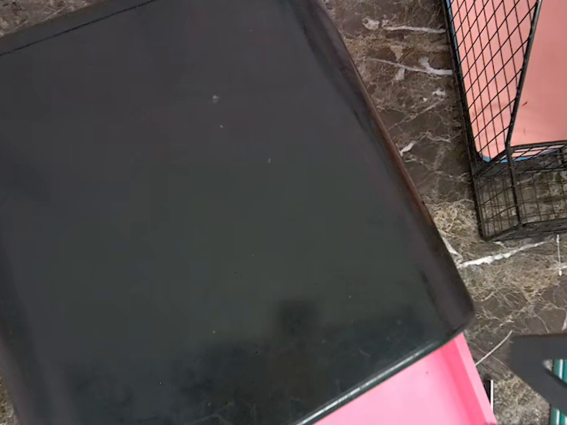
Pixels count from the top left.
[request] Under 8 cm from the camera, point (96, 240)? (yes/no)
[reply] no
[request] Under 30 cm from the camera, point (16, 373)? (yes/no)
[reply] yes
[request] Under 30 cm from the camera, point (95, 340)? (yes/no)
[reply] yes
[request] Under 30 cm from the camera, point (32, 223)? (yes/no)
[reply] yes
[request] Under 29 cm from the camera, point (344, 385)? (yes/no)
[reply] yes
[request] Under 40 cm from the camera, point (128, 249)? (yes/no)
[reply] yes
